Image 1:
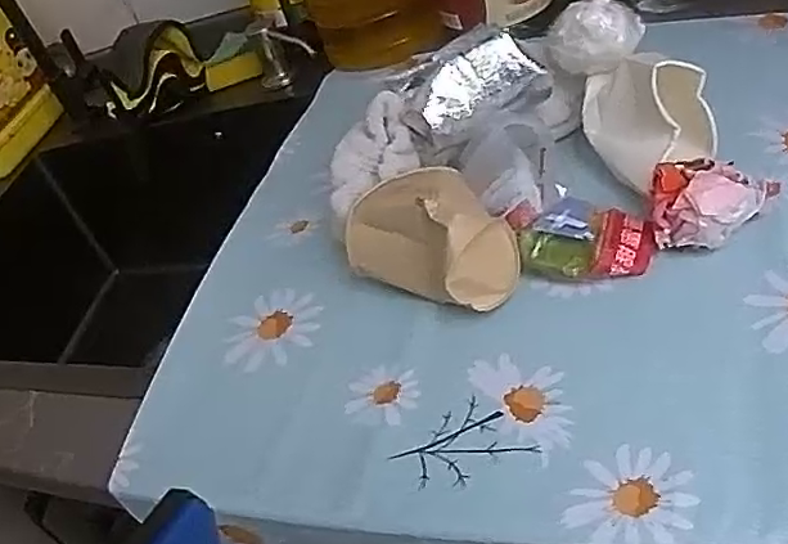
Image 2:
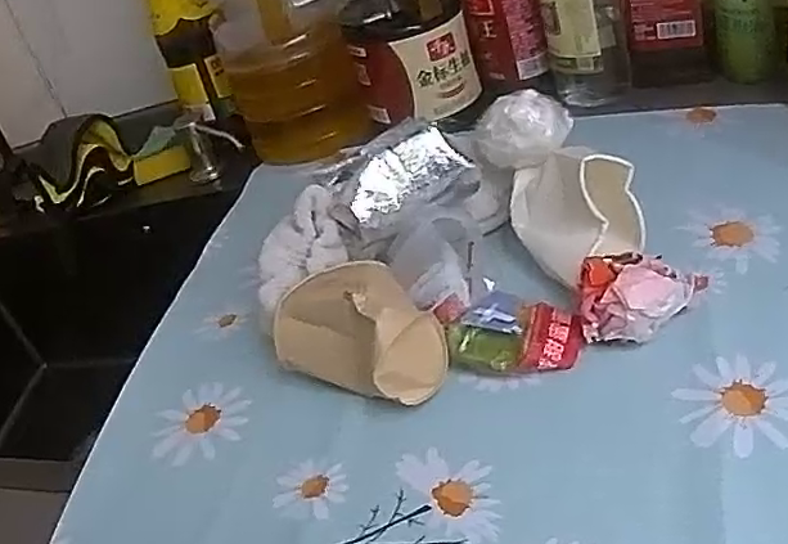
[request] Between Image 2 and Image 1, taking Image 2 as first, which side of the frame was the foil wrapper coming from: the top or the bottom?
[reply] the bottom
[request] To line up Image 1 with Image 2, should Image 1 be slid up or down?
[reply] down
